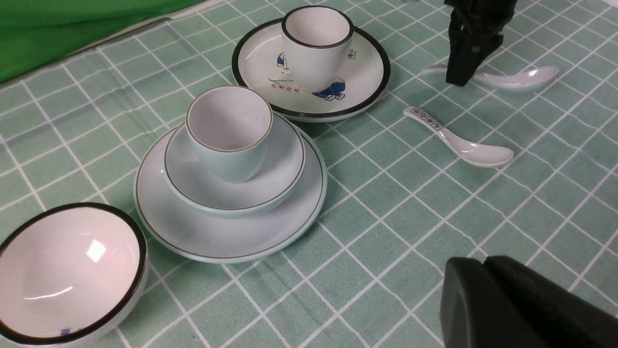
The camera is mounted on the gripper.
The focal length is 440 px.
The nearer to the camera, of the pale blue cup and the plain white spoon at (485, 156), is the pale blue cup.
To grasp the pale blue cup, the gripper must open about 6.9 centimetres.
